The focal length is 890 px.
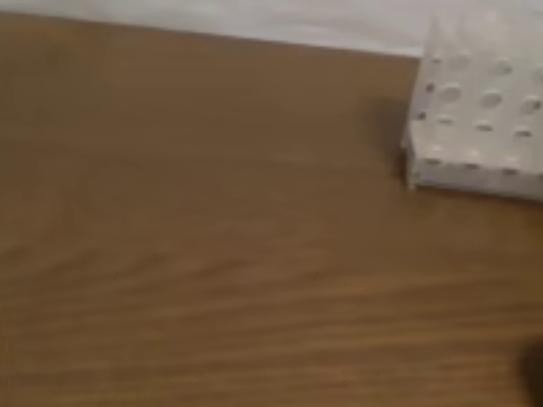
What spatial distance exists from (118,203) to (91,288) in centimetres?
6.6

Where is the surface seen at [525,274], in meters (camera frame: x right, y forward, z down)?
(0.129, 0.443, 0.036)

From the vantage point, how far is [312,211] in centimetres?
46.6

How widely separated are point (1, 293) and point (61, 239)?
0.147 feet

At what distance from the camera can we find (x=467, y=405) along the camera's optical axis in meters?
0.362

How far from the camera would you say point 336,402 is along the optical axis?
35.4 centimetres

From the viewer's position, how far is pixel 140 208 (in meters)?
0.448

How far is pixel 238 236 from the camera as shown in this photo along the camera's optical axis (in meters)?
0.439

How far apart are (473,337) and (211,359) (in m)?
0.120

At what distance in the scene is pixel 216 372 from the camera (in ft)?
1.183

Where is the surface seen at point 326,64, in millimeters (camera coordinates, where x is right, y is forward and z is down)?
(40, 626, -99)

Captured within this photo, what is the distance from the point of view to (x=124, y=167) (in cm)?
47.8

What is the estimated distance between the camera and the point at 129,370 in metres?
0.356

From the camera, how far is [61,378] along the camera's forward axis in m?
0.347

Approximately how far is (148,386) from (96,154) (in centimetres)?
17.4

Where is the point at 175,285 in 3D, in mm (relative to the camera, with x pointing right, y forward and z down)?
(-42, 402, 36)
